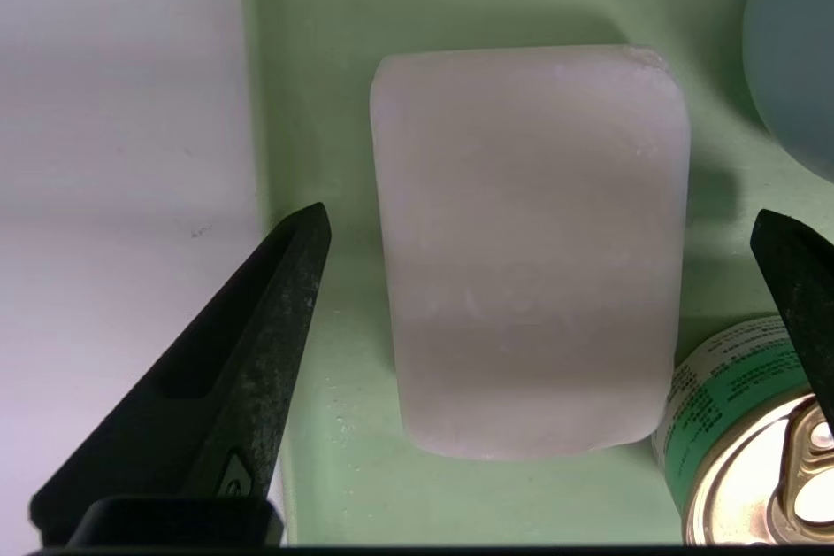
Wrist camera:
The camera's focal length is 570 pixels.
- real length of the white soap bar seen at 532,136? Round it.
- 8 cm
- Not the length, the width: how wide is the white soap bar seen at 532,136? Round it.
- 6 cm
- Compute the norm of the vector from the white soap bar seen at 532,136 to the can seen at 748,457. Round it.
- 8 cm
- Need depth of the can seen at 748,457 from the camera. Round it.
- 11 cm
